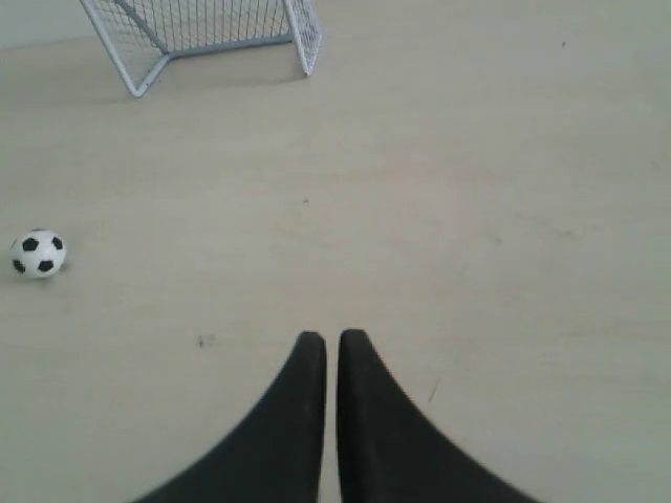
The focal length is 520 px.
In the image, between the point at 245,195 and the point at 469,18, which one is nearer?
the point at 245,195

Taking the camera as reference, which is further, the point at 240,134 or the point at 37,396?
the point at 240,134

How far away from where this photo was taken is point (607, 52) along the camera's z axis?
0.42m

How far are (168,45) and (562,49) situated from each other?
16.91 inches

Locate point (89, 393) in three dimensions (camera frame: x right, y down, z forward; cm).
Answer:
(-13.8, 9.2, 29.5)

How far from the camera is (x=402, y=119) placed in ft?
1.37

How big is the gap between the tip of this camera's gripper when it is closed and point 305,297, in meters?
0.19

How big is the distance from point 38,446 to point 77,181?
0.820 feet

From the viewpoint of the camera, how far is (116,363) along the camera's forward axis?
0.31 meters

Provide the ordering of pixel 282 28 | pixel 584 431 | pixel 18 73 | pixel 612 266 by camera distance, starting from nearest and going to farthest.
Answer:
pixel 584 431
pixel 612 266
pixel 282 28
pixel 18 73

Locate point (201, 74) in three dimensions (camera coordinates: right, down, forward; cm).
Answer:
(-14.2, -16.7, 55.8)

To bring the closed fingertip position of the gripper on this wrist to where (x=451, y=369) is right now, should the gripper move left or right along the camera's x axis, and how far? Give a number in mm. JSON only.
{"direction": "right", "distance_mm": 59}

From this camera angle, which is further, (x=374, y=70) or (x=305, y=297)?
(x=374, y=70)

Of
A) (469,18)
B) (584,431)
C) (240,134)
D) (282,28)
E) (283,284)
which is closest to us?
(584,431)

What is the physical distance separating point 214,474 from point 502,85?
1.361 ft

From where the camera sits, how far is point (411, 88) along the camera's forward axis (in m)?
0.45

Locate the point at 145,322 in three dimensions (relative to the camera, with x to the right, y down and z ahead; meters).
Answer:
(-0.118, 0.057, 0.324)

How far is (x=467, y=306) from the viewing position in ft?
0.92

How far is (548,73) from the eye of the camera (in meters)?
0.42

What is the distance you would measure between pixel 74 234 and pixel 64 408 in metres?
0.16

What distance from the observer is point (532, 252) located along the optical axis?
0.975 feet

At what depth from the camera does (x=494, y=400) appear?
24.2 centimetres

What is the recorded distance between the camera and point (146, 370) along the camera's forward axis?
297 mm

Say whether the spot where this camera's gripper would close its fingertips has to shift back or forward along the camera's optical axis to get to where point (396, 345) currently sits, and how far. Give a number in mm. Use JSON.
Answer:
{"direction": "forward", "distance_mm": 153}

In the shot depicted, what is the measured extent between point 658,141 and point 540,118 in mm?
77

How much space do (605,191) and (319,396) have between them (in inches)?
11.38

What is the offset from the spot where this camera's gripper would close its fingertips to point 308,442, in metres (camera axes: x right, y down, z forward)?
(-0.003, -0.002, -0.047)
